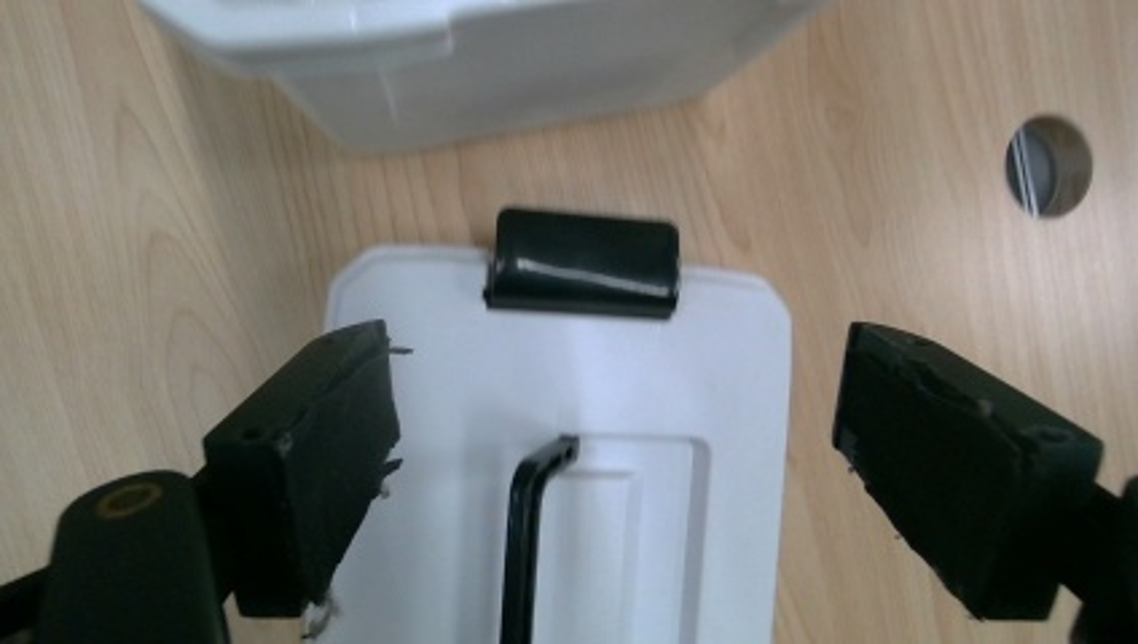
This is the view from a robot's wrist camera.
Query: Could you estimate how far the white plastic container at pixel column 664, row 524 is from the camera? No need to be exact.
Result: 23 centimetres.
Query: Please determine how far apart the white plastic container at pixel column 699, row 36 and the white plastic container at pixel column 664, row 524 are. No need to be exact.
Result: 17 centimetres.
